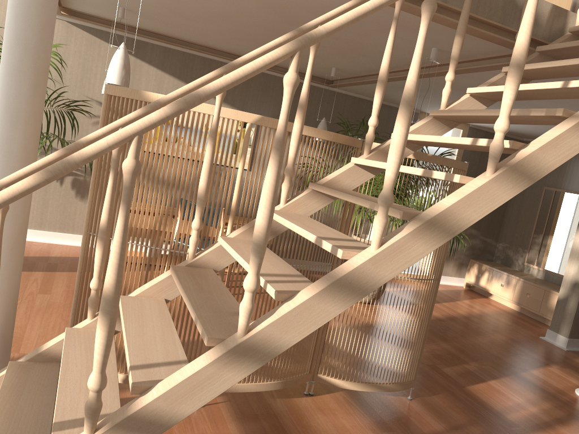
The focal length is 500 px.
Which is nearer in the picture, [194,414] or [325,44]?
[194,414]

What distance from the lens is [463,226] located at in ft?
5.99

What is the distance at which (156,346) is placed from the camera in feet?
6.18

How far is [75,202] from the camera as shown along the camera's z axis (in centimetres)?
558

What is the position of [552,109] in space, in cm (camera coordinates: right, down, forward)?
(106, -43, 203)

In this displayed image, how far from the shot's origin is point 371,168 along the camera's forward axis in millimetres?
2706

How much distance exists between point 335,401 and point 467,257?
17.1 ft

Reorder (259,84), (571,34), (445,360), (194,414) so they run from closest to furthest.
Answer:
(194,414)
(571,34)
(445,360)
(259,84)

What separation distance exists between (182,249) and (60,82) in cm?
228

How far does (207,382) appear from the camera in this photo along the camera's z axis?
1.58 meters

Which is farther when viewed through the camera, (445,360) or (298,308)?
(445,360)

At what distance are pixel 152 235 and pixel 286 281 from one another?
103 cm

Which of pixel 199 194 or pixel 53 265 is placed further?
pixel 53 265

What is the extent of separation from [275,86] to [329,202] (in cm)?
382

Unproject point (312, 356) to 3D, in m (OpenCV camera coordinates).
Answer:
(0.14, 0.87, 3.14)

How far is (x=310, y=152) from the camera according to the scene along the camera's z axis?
255 inches

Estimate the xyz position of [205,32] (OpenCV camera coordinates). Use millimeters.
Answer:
(-827, -1819, 4939)

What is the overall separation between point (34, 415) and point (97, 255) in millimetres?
707

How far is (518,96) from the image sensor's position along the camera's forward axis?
264cm

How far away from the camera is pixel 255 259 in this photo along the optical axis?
157 cm

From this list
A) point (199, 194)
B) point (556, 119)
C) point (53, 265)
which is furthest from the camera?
point (53, 265)

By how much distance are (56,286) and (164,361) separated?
9.53 ft

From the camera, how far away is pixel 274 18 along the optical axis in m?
3.89
